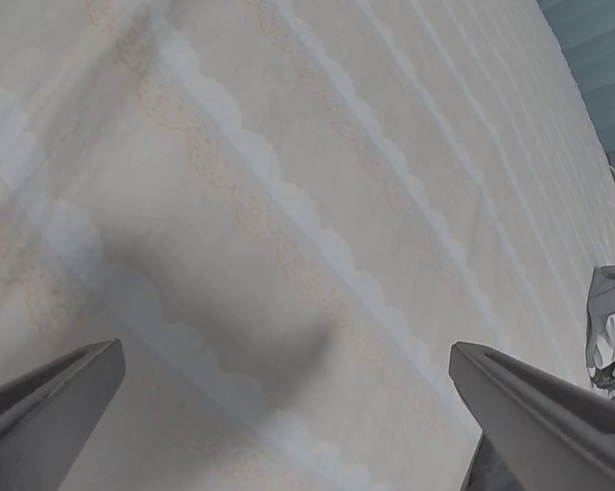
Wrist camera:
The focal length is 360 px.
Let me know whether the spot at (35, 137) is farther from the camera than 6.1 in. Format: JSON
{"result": false}

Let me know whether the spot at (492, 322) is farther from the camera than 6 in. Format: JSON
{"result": true}

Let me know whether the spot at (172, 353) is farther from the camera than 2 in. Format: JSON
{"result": true}

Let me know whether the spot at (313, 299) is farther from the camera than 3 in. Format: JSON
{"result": true}

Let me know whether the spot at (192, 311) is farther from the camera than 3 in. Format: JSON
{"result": true}

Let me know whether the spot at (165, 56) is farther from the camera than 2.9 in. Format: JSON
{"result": true}

